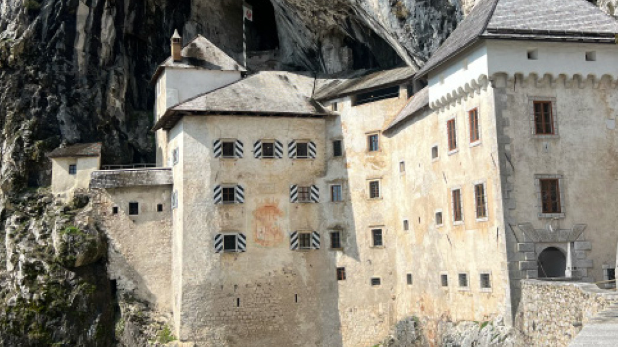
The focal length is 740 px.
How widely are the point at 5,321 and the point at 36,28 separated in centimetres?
1564

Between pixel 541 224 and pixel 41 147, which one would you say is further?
pixel 41 147

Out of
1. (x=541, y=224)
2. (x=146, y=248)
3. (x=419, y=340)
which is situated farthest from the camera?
(x=146, y=248)

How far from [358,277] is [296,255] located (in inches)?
113

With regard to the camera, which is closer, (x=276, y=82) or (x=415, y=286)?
(x=415, y=286)

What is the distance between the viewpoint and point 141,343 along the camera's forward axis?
105ft

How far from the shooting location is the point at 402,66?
3343 cm

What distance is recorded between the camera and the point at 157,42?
41.9 metres

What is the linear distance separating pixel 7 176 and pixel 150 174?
8.62 metres

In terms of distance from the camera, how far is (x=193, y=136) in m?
32.1

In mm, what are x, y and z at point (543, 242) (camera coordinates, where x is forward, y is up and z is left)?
(22686, -2109, -7206)

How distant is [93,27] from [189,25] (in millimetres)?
5559

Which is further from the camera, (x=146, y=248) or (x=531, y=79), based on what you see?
(x=146, y=248)

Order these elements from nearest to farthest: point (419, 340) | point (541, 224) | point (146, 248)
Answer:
point (541, 224) < point (419, 340) < point (146, 248)

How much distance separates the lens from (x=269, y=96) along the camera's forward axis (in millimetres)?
33860

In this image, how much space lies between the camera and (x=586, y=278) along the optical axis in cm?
2251

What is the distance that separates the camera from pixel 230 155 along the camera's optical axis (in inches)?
1269

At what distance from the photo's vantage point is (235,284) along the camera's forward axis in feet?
103

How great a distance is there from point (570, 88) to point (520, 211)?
4.48 metres

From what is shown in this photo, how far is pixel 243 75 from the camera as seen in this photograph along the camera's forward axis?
36.5 metres

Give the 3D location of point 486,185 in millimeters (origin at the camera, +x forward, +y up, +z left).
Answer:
(23510, -369, -5651)

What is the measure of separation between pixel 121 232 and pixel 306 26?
13856 mm

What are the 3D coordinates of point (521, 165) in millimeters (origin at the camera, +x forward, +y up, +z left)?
(23107, 252, -6637)
